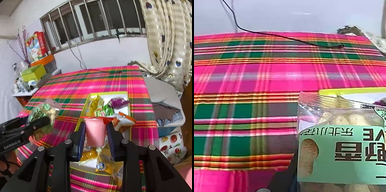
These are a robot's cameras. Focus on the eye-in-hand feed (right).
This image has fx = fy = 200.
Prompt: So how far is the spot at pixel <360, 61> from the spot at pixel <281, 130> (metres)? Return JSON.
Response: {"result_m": 0.311}

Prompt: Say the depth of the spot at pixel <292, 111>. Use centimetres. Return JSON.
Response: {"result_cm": 34.2}

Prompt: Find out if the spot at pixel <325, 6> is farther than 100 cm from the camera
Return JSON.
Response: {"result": false}

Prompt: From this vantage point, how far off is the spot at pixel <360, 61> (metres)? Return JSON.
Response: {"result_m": 0.501}

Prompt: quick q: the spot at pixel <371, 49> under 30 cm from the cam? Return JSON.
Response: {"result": false}

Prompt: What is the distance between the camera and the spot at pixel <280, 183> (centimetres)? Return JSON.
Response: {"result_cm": 8.7}

